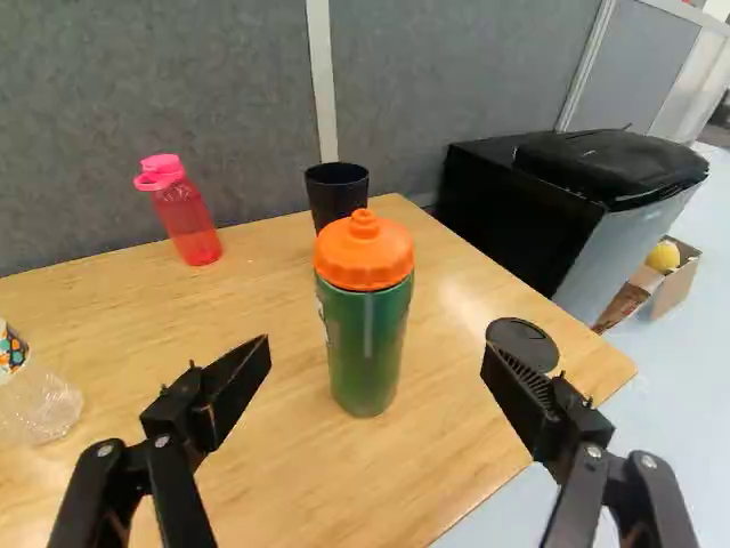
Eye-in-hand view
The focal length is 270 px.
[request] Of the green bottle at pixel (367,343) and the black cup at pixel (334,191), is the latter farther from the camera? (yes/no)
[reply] yes
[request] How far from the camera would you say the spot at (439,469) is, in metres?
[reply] 0.257m, roughly.
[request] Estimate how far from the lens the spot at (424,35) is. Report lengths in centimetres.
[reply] Maybe 55.7cm.
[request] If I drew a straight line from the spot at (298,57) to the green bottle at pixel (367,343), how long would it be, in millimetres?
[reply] Approximately 550mm.
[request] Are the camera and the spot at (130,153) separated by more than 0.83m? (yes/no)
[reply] no
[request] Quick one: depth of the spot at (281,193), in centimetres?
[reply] Looks like 61.9cm.
